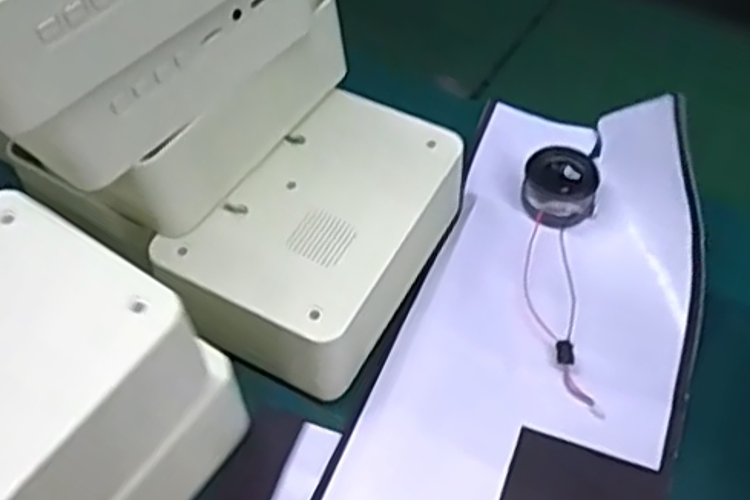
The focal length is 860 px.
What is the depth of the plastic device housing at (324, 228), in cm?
42.9
